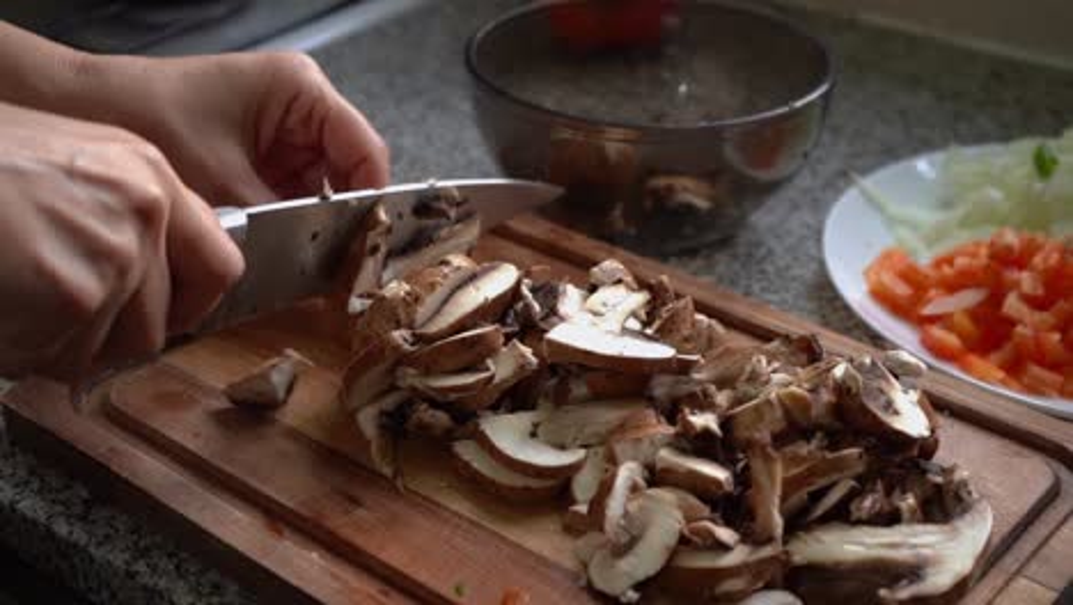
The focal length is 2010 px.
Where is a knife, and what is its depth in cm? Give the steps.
Position in the image: (329, 234)
Edges: (196, 331), (558, 189)
Span in the image = √((558 − 196)² + (331 − 189)²) = 389 px
Real span ≈ 18.5 cm
Distance = focal length × real span / span in the image = 2010 × 18.5 / 389 = 95.6 cm
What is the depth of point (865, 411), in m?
0.853
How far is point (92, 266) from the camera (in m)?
0.778
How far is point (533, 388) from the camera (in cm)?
91.9
